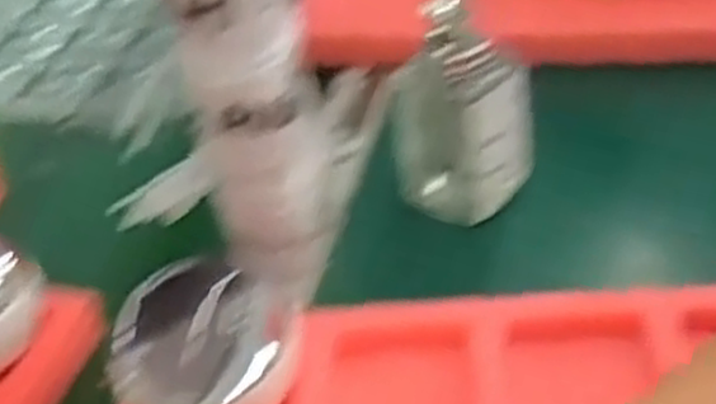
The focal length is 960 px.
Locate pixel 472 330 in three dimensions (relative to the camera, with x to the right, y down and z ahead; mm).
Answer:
(52, 59, 434)

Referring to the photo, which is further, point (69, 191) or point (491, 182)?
point (69, 191)

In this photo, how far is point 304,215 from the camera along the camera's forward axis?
0.510 meters

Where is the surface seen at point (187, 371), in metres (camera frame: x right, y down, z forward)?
(-0.068, 0.068, 0.389)

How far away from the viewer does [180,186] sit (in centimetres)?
48.9

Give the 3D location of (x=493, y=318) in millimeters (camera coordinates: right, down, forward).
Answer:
(62, 53, 437)

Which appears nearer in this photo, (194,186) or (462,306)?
(462,306)

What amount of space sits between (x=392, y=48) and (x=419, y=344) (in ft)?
0.959

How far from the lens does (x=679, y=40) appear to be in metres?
0.626

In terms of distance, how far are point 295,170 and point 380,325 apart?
0.321ft

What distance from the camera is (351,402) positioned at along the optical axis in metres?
0.409

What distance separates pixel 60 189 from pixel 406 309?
0.381m

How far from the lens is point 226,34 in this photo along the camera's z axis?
1.431 ft

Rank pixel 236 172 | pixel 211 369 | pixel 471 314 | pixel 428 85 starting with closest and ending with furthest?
pixel 211 369 → pixel 471 314 → pixel 236 172 → pixel 428 85

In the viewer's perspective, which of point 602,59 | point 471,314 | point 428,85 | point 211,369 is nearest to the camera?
point 211,369

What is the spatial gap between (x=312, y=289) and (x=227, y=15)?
0.166 m

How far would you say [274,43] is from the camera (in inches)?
17.81

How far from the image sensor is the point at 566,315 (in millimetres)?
436

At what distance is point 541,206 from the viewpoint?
776 millimetres

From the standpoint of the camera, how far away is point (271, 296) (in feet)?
1.742

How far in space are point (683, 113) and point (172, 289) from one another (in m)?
0.462

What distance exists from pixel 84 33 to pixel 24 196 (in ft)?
0.500

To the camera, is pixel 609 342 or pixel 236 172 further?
pixel 236 172
